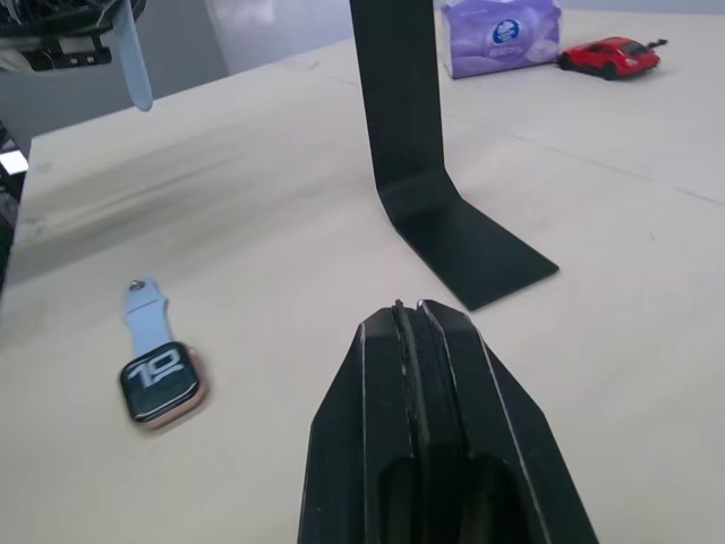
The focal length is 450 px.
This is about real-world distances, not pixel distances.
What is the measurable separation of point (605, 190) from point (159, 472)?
28.7 centimetres

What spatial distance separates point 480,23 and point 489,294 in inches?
14.96

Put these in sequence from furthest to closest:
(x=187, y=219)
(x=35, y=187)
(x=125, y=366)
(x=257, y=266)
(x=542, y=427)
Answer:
(x=35, y=187) > (x=187, y=219) > (x=257, y=266) > (x=125, y=366) > (x=542, y=427)

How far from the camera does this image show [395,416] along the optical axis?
0.207ft

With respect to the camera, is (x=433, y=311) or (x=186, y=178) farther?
(x=186, y=178)

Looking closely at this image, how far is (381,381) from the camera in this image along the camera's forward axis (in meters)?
0.069

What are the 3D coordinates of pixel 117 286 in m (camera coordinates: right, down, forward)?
(-0.155, 0.012, 0.288)

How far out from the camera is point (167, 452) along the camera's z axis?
0.182 m

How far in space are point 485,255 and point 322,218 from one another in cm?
12.0

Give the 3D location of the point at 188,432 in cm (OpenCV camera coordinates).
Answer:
(-7.1, 7.0, 18.8)

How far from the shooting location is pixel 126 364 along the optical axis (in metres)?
0.229

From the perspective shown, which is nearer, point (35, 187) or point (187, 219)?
point (187, 219)

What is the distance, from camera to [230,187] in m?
0.379

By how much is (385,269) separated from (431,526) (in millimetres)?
197

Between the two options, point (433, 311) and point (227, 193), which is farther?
point (227, 193)

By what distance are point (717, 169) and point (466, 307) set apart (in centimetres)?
19.9

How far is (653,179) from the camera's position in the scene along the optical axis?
0.278 meters

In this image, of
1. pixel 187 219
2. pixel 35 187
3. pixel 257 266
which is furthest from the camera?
pixel 35 187

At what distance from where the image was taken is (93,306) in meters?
0.275

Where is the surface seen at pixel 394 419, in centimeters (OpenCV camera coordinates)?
(0.5, 2.1, 6.3)

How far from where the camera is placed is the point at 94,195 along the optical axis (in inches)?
16.50

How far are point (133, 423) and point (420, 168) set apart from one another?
0.219 meters

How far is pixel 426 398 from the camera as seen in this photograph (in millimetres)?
65
